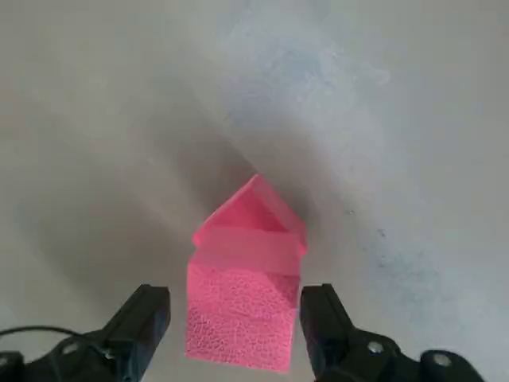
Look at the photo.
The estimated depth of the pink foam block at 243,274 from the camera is 15.4 centimeters.
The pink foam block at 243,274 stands 12.5 centimeters high.
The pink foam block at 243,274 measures 5.6 centimeters across.
